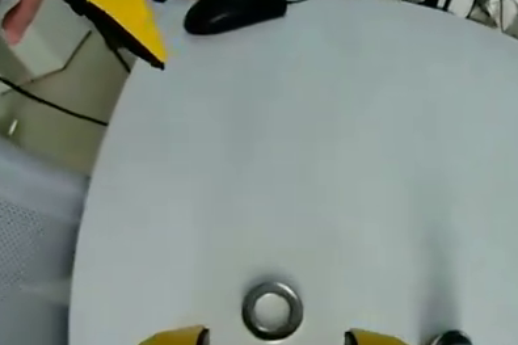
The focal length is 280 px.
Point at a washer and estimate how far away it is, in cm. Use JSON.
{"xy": [261, 291], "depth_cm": 15.9}
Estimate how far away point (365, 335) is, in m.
0.092
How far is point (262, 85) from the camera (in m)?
0.210
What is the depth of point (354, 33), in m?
0.227
